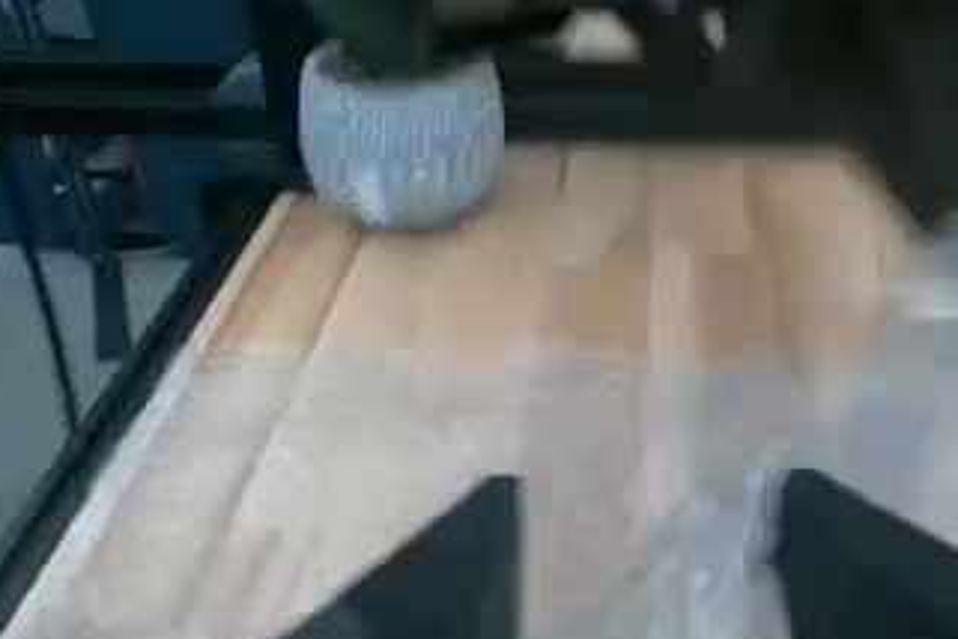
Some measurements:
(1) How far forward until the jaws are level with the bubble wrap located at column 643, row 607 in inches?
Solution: 5.9
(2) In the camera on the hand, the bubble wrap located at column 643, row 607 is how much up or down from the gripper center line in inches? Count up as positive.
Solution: -4.8
